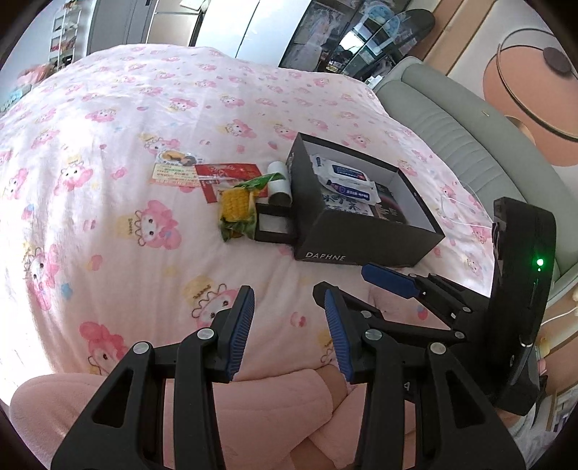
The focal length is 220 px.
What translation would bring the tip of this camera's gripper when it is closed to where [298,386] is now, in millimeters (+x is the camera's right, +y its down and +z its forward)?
(13, 142, 88)

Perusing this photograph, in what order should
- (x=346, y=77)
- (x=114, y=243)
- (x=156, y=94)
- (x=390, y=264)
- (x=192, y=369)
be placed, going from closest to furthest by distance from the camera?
1. (x=192, y=369)
2. (x=114, y=243)
3. (x=390, y=264)
4. (x=156, y=94)
5. (x=346, y=77)

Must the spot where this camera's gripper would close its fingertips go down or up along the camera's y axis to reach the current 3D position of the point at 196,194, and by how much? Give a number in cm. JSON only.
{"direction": "up", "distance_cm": 10.3}

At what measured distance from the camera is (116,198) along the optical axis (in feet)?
0.849

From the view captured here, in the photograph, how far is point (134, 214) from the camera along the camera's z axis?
0.263 meters

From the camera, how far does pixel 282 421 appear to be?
174 millimetres

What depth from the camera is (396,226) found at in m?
0.329

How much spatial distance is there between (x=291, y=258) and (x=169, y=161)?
0.922ft

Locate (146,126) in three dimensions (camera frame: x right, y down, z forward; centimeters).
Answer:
(-31.4, -24.3, 37.5)

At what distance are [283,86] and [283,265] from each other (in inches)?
36.61

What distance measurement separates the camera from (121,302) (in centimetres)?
19.6

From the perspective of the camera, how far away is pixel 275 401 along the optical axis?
190 millimetres

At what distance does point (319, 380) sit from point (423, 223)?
39.7cm

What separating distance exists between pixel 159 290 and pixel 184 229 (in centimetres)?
9.8

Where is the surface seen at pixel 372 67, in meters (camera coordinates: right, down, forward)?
(0.841, -1.661, 1.613)

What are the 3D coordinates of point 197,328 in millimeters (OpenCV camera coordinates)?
(-104, 106, 225)

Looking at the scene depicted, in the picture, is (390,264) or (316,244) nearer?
(316,244)

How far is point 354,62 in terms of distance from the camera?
5.154 ft

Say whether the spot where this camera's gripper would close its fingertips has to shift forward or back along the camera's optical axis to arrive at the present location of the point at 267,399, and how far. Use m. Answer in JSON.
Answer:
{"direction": "forward", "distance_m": 0.059}

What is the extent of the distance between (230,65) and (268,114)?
1.520 feet

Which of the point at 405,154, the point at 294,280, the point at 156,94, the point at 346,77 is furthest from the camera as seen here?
the point at 346,77

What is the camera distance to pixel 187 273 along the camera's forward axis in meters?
0.258

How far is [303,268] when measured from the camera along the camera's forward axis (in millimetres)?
342

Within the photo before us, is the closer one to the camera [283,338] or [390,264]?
[283,338]

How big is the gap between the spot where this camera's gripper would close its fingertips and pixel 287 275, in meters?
0.191

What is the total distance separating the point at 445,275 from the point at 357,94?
3.447 feet

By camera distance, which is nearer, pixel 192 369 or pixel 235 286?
pixel 192 369
